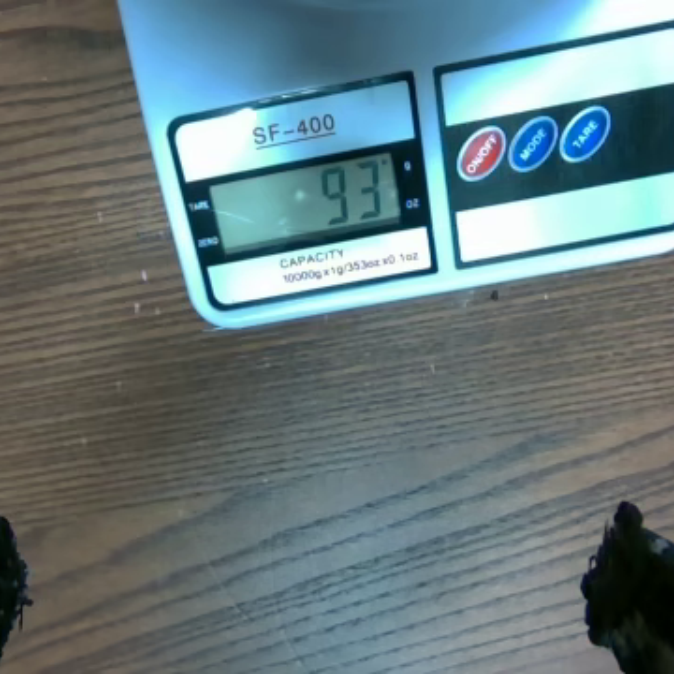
Roughly where is the display relative to the camera, in millimetres? Use x right, y down, z forward for the axes and give x, y, z. (0, -40, 173)
